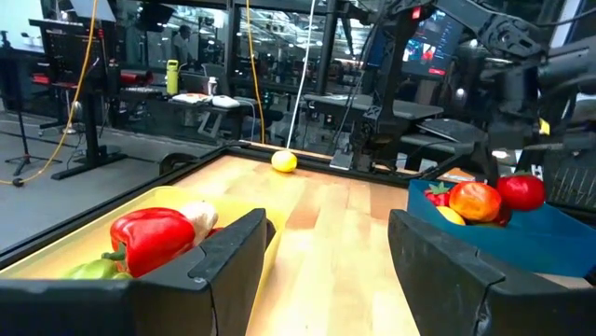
**Question:** Say which is nearer to the lens: pixel (532, 52) or pixel (340, 119).
**Answer:** Pixel (532, 52)

**Question:** How much is the distance from pixel (453, 23) to the tomato located at (520, 190)? (Unit: mm)
**Answer:** 974 mm

**Question:** Say the depth of the lemon located at (283, 161). (Unit: mm)
**Answer:** 727 mm

**Question:** Depth to the tomato located at (520, 190), please. (Unit: mm)
**Answer:** 478 mm

